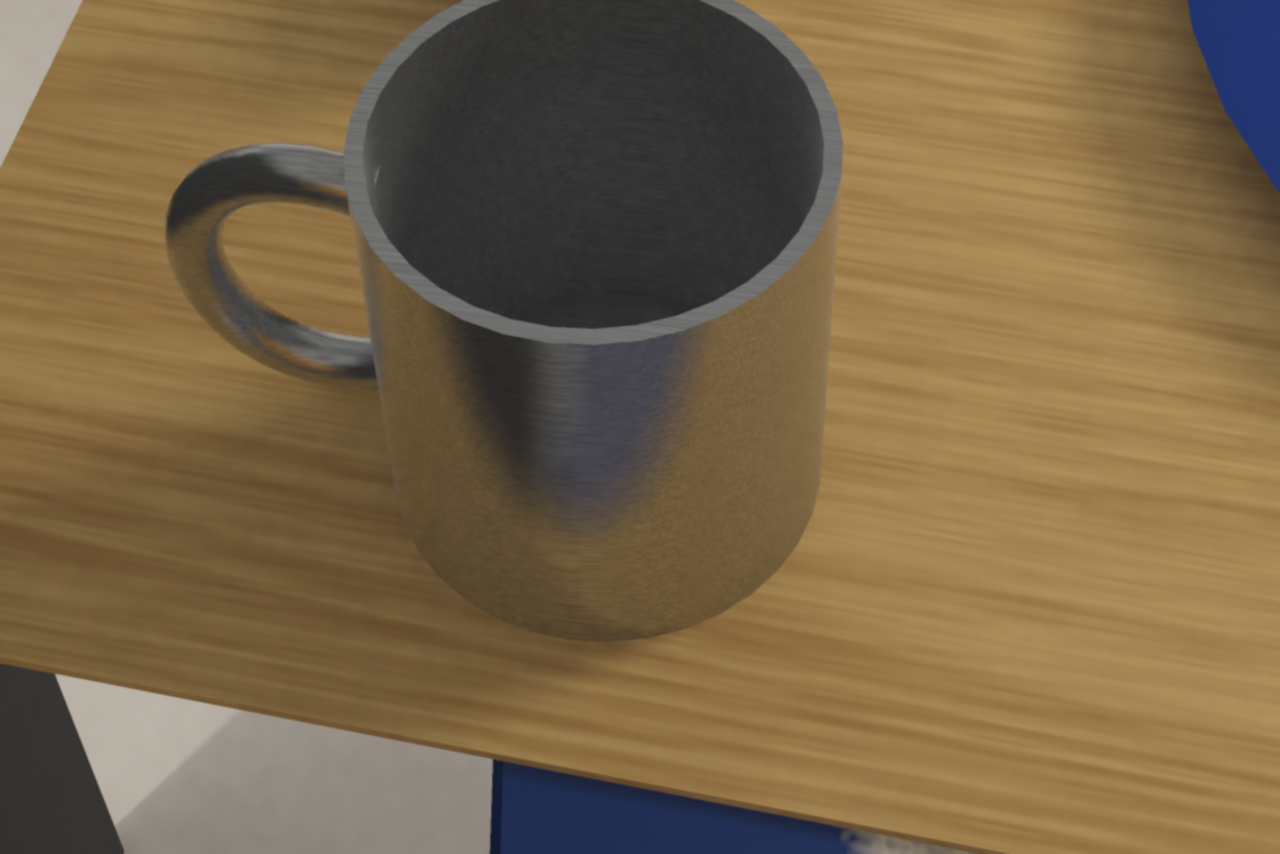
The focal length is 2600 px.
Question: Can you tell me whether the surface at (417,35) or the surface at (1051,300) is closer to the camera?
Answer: surface at (417,35)

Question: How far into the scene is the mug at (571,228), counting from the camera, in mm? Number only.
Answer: 484

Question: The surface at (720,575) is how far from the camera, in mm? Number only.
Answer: 451

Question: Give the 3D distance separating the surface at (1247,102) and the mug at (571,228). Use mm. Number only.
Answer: 137

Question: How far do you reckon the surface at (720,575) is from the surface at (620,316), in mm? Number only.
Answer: 67

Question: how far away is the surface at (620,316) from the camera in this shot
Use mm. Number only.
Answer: 496

